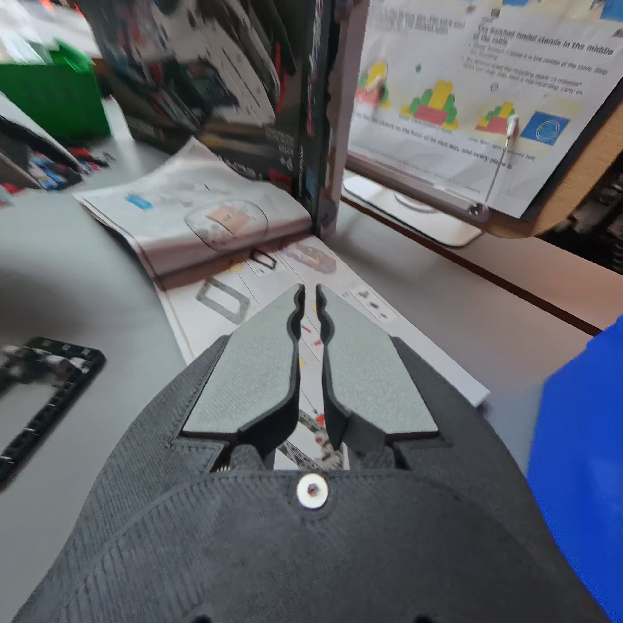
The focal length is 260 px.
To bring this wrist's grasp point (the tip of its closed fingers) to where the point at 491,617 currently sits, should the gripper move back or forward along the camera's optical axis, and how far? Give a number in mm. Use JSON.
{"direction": "back", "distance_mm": 116}

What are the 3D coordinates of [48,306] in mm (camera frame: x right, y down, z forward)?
(-232, -4, 231)

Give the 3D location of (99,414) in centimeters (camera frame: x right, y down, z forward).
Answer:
(-14.5, 7.0, 17.8)

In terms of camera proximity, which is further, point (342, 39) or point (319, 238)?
point (319, 238)

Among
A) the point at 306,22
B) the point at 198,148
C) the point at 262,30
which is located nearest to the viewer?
the point at 306,22

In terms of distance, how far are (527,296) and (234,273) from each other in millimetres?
342

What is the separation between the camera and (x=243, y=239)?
280mm

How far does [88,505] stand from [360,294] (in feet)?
0.82

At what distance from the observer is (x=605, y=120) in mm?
240

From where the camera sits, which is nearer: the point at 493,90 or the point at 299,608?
the point at 299,608

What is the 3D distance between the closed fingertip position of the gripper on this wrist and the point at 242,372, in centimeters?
8.2

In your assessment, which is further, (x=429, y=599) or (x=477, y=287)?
(x=477, y=287)

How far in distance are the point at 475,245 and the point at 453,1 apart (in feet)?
0.88

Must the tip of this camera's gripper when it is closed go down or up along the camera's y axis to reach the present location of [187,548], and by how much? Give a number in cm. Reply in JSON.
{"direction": "down", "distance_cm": 5.3}

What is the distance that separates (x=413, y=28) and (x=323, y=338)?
394 millimetres

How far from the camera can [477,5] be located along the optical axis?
0.27 meters

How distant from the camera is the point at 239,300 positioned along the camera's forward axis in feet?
0.83

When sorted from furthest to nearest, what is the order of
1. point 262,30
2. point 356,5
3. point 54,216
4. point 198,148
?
1. point 198,148
2. point 54,216
3. point 262,30
4. point 356,5

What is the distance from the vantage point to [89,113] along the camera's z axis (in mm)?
444

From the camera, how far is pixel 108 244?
0.29 meters

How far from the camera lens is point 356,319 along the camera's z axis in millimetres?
105

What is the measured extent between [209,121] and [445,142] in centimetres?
31.6

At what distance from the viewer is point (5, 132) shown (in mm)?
189

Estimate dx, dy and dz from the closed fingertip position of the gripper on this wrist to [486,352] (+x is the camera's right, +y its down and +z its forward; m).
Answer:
(0.167, 0.053, 0.096)

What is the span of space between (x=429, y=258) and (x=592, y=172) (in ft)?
0.53

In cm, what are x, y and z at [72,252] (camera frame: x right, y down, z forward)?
(-25.5, -6.3, 27.9)

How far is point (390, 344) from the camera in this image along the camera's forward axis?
92 mm
